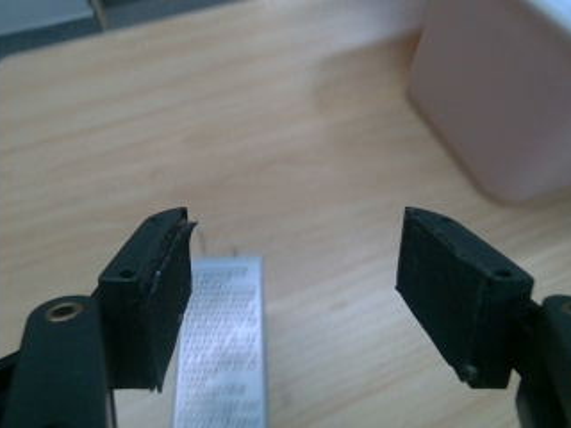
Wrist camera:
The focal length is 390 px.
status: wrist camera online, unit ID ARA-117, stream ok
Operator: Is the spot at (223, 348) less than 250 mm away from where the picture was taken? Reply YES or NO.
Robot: YES.
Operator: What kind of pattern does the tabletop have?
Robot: It has a light wood-grain pattern with streaks running across it.
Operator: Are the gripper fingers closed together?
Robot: No, there's an open gap between them.
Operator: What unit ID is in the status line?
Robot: The unit ID is ARA-117.
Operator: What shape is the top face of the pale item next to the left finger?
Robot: A long, narrow rectangle
